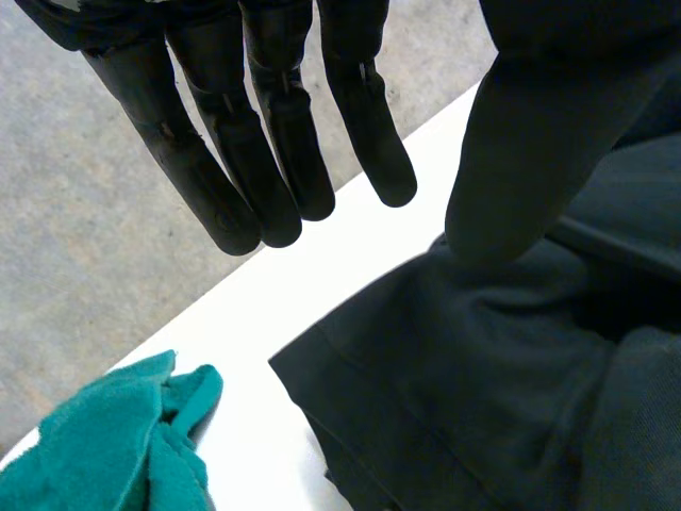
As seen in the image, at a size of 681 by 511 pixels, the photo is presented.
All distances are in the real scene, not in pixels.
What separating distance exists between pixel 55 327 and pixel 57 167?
0.210m

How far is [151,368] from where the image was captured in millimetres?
457

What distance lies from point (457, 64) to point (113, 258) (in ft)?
2.135

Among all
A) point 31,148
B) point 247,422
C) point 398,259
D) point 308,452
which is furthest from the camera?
point 31,148

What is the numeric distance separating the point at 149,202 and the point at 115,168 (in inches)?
2.34

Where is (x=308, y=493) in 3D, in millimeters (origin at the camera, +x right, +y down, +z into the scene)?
(-18, 126, 223)

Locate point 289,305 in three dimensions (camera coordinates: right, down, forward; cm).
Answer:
(-5.3, 4.7, 42.7)

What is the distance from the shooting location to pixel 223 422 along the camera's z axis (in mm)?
318

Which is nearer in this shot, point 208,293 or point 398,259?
point 398,259

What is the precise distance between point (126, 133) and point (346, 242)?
0.329 metres

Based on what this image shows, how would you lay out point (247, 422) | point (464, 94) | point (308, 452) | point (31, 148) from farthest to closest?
point (464, 94), point (31, 148), point (247, 422), point (308, 452)

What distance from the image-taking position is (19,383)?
0.545 meters

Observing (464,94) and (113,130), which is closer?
(113,130)

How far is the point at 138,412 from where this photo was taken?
315mm

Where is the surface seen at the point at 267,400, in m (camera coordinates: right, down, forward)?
(-0.055, 0.106, 0.311)

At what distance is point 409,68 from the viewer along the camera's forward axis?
0.707m

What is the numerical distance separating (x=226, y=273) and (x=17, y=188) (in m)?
0.277

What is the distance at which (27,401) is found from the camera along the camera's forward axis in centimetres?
55.2

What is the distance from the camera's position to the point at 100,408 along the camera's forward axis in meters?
0.328

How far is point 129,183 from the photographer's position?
557 mm

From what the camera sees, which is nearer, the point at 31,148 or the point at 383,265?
the point at 383,265

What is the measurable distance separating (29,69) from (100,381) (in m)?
0.374

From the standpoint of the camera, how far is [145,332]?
60.0cm
